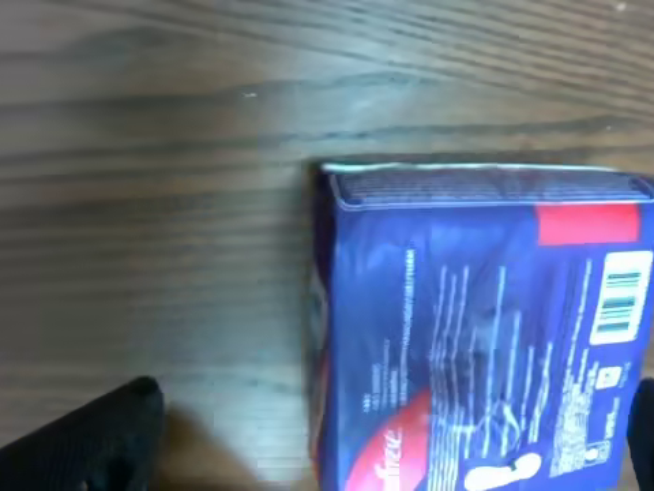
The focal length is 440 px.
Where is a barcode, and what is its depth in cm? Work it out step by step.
Pixel: (623, 285)
Endpoints: (613, 342), (630, 252)
Apparent size = √((630 − 613)² + (342 − 252)²) = 92 px
True size ≈ 3.2 cm
Depth = focal length × true size / apparent size = 440 × 3.2 / 92 = 15.3 cm
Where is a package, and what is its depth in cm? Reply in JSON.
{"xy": [489, 268], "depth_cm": 13.6}
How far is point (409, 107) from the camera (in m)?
0.169
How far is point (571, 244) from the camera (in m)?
0.141
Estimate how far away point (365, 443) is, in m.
0.142
